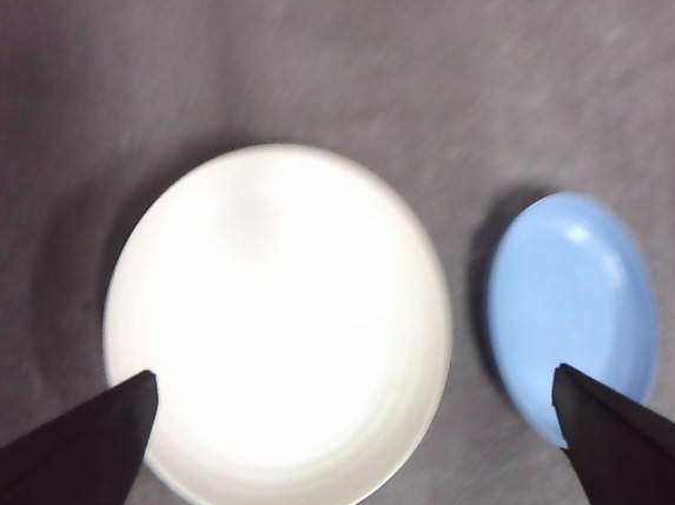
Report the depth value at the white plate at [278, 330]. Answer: Around 12.4 inches
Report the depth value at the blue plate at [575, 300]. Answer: Around 17.3 inches
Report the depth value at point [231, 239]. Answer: Around 12.1 inches
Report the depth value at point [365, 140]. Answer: Around 14.4 inches
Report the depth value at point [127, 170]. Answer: Around 11.2 inches
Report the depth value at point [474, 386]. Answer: Around 15.0 inches
